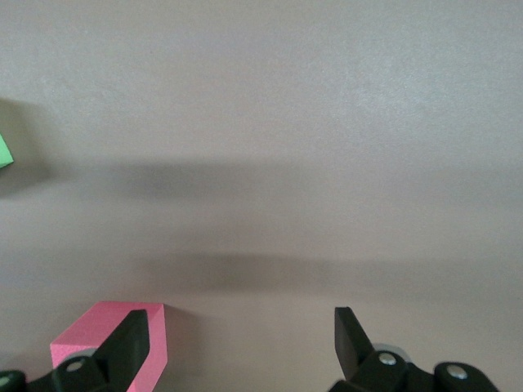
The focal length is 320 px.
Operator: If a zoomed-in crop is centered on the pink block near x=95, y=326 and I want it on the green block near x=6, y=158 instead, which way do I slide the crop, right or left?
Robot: Left.
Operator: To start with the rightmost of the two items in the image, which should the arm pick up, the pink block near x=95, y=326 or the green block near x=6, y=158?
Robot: The pink block.
